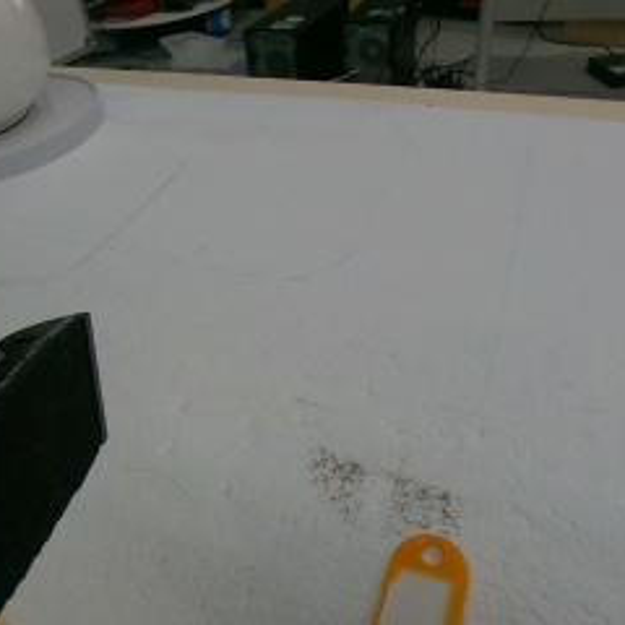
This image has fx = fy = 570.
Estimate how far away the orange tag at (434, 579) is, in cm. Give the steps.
Physical size: about 2.2 cm
Edge pixels: (386, 579), (467, 579)
Size in the image = 467 - 386 = 81 px
Depth = focal length * physical size / size in the image = 570 * 2.2 / 81 = 15.5 cm
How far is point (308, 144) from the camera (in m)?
0.36
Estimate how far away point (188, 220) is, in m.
0.31
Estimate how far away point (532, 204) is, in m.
0.29
